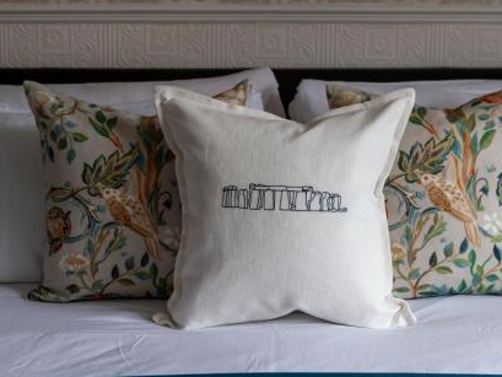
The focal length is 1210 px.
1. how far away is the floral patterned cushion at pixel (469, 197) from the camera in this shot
246.5 centimetres
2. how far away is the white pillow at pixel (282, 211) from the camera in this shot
225.0 centimetres
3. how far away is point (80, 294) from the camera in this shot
243.3 centimetres
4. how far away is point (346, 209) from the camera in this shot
227.3 centimetres
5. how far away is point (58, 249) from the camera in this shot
244.1 centimetres
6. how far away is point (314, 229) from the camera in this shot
224.3 centimetres
